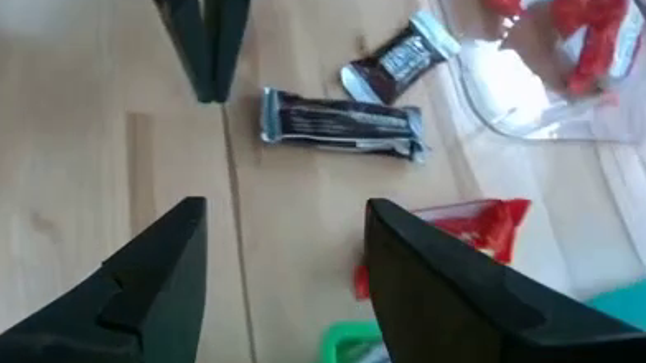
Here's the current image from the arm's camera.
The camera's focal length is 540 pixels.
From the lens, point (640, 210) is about 0.340 m away.
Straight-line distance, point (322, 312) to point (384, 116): 0.099 m.
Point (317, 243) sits 0.240 m from the camera.
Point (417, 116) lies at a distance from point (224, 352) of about 0.146 m.
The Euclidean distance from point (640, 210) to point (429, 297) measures 0.308 m.
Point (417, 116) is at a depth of 0.276 m.
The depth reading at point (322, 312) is 0.231 m.
